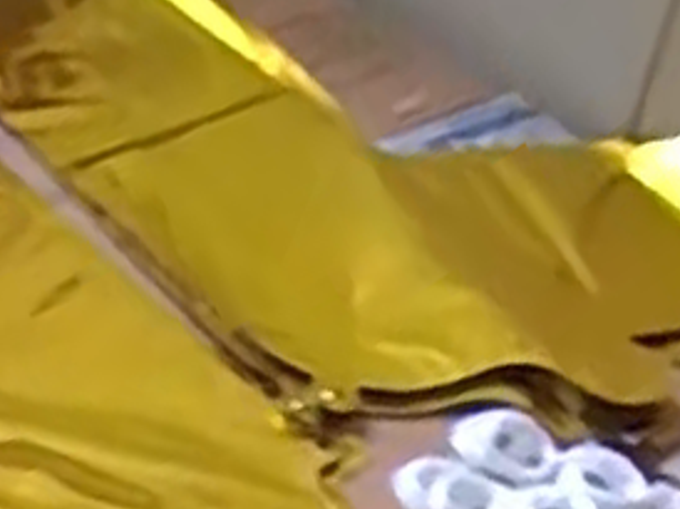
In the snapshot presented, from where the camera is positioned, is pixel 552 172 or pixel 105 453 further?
pixel 552 172

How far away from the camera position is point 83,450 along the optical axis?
0.53 meters

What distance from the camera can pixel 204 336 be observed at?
58.5cm

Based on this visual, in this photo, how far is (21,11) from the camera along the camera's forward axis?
0.81 meters

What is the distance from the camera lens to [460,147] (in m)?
0.74

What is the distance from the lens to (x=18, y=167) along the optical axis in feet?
2.16

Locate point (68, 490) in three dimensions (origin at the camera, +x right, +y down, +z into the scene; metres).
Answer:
(-0.088, 0.077, 0.516)

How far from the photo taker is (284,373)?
58.3cm

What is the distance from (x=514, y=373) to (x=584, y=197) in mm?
182

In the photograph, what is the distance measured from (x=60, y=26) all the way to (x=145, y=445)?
0.36 metres

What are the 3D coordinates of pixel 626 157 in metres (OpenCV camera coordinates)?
(0.129, -0.044, 0.746)

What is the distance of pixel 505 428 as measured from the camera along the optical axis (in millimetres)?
568

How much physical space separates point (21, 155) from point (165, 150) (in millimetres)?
61

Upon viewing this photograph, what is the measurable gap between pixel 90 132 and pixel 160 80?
0.217ft

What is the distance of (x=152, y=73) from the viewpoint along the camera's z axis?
75.3 centimetres

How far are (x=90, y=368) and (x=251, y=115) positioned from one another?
0.18 metres

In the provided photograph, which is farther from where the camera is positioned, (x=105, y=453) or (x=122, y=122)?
(x=122, y=122)

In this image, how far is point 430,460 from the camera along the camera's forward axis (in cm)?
55.2

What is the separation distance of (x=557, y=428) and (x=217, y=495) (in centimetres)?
12.6

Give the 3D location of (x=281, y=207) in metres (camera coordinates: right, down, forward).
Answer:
(-0.023, -0.019, 0.646)
